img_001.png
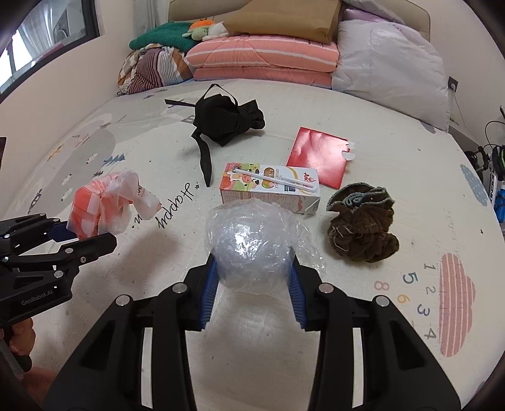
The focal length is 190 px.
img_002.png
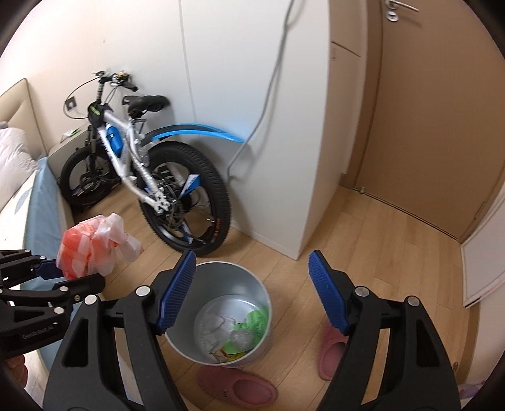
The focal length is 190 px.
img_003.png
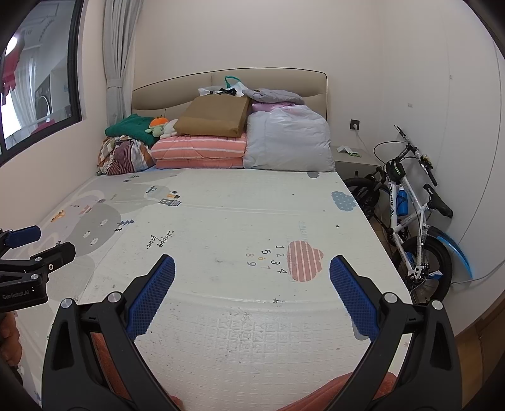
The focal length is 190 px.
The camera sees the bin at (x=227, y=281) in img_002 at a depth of 480 mm.
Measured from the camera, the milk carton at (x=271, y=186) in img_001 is 223 mm away.
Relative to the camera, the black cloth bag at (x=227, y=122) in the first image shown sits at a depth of 294 mm.
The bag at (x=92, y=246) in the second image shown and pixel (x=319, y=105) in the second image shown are 392 mm apart.
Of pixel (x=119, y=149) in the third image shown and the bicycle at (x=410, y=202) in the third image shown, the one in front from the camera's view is the bicycle at (x=410, y=202) in the third image shown.
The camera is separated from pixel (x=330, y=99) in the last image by 1303 mm.
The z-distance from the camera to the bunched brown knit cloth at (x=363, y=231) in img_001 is 163 mm.
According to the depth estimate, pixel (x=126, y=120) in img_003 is 1165 mm from the camera.
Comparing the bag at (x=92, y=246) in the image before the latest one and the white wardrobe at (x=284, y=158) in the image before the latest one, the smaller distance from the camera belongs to the bag.
